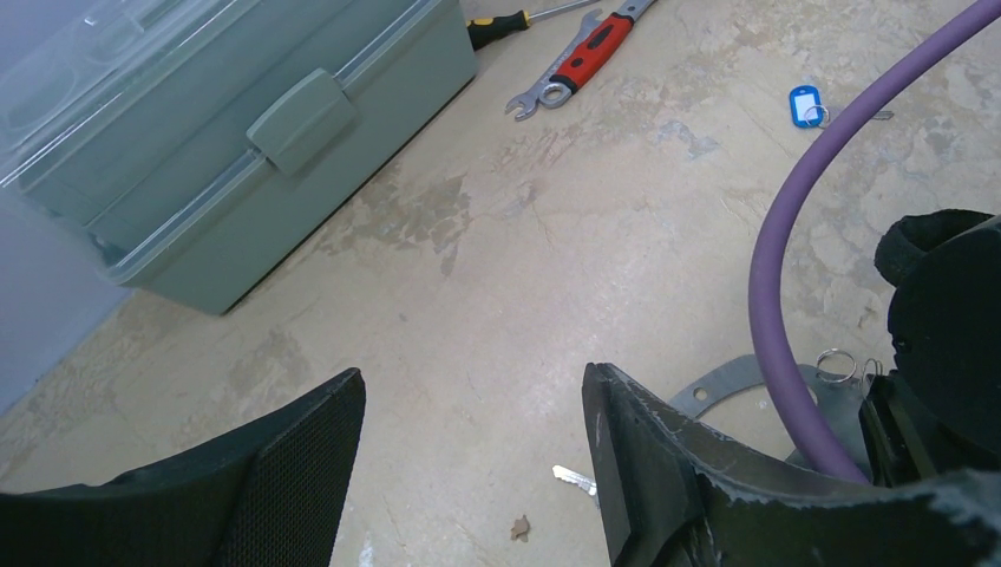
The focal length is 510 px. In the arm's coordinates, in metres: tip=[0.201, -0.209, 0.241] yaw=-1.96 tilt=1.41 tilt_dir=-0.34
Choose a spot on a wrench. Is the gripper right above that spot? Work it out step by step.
Wrench: at (527, 99)
Spot straight below the gripper: (606, 500)
Error right in the picture ≈ -0.039 m
Error up in the picture ≈ 0.393 m
Picture right, in the arm's axes = (cos(yaw), sin(yaw)) = (cos(-1.96), sin(-1.96)) = (-0.379, -0.925)
Picture up, in the arm's axes = (-sin(yaw), cos(yaw)) = (0.925, -0.379)
Move = error right × picture right + error up × picture up = -0.039 × (-0.379, -0.925) + 0.393 × (0.925, -0.379) = (0.378, -0.113) m
New position = tip + move = (0.201, -0.209) + (0.378, -0.113) = (0.579, -0.322) m
Distance to move = √(0.378² + (-0.113)²) = 0.395 m
Lined up (within 0.02 m)? 0.395 ≥ 0.02, so no
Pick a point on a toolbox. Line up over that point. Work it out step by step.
Toolbox: at (207, 115)
Spot straight below the gripper: (606, 500)
Error right in the picture ≈ -0.271 m
Error up in the picture ≈ 0.283 m
Picture right, in the arm's axes = (cos(yaw), sin(yaw)) = (cos(-1.96), sin(-1.96)) = (-0.379, -0.925)
Picture up, in the arm's axes = (-sin(yaw), cos(yaw)) = (0.925, -0.379)
Move = error right × picture right + error up × picture up = -0.271 × (-0.379, -0.925) + 0.283 × (0.925, -0.379) = (0.364, 0.143) m
New position = tip + move = (0.201, -0.209) + (0.364, 0.143) = (0.565, -0.066) m
Distance to move = √(0.364² + 0.143²) = 0.391 m
Lined up to begin with (within 0.02 m)? 0.391 ≥ 0.02, so no
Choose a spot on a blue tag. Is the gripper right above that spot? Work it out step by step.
Blue tag: at (804, 95)
Spot straight below the gripper: (606, 500)
Error right in the picture ≈ 0.205 m
Error up in the picture ≈ 0.311 m
Picture right, in the arm's axes = (cos(yaw), sin(yaw)) = (cos(-1.96), sin(-1.96)) = (-0.379, -0.925)
Picture up, in the arm's axes = (-sin(yaw), cos(yaw)) = (0.925, -0.379)
Move = error right × picture right + error up × picture up = 0.205 × (-0.379, -0.925) + 0.311 × (0.925, -0.379) = (0.210, -0.307) m
New position = tip + move = (0.201, -0.209) + (0.210, -0.307) = (0.411, -0.516) m
Distance to move = √(0.210² + (-0.307)²) = 0.372 m
Lined up (within 0.02 m)? 0.372 ≥ 0.02, so no
